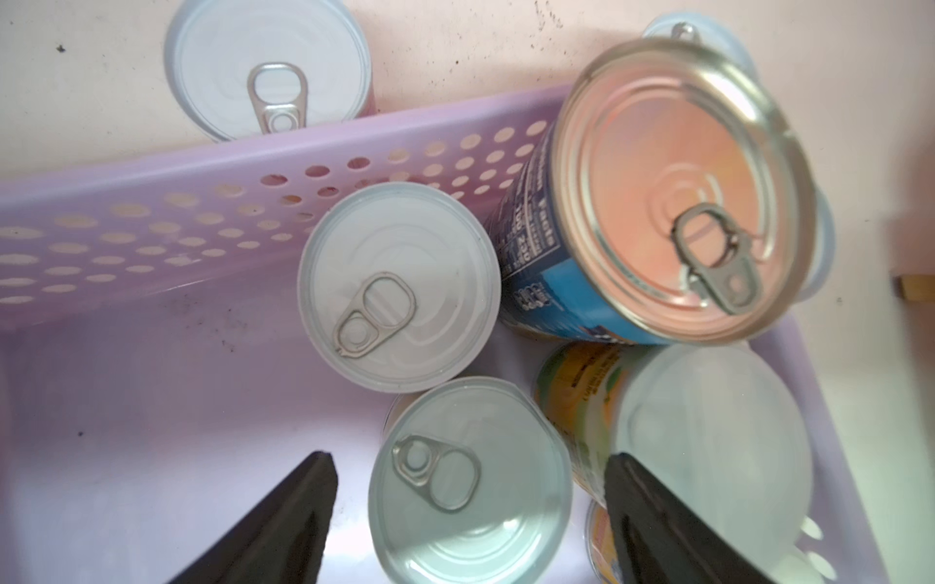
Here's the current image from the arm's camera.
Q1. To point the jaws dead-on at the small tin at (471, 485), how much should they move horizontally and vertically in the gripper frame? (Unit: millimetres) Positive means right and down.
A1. [1, 26]

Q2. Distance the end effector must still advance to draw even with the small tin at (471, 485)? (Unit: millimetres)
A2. 13

